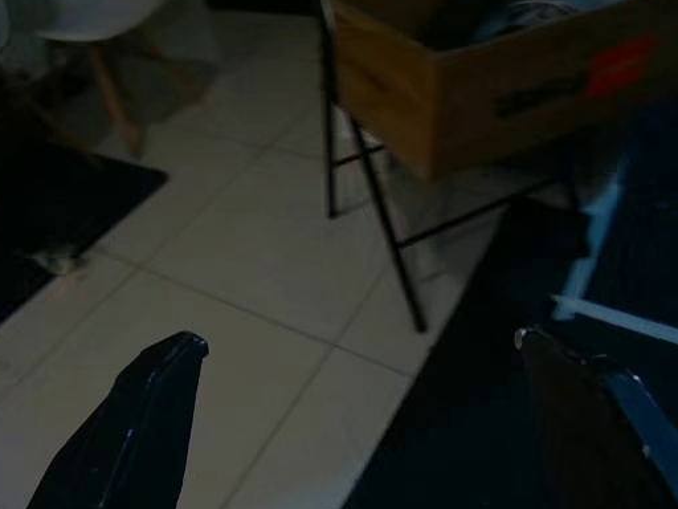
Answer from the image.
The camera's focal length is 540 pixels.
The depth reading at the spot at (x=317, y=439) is 0.91 m.
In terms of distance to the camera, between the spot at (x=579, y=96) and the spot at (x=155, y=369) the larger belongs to the spot at (x=579, y=96).
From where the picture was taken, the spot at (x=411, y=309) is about 1.01 m away.
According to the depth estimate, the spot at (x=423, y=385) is 0.95 m from the camera.
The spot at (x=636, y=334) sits 0.96 m from the camera.
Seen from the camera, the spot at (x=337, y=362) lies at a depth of 1.01 m.
